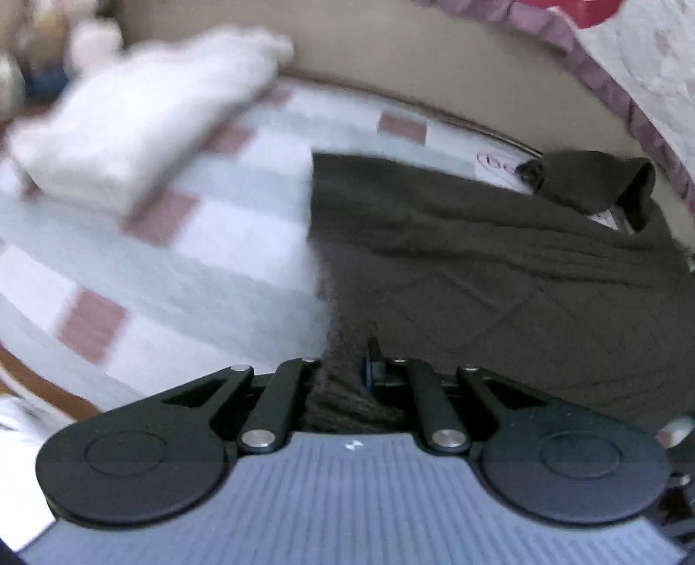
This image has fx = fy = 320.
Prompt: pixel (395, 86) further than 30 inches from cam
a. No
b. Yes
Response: a

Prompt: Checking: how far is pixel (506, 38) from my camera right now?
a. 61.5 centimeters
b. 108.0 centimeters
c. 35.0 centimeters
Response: c

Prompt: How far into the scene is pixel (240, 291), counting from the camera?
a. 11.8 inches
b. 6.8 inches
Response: a

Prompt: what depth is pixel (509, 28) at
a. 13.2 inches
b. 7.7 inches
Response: a

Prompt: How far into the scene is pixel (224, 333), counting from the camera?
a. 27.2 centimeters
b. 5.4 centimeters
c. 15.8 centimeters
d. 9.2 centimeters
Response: a

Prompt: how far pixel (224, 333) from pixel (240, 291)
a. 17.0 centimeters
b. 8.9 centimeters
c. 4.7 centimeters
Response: c

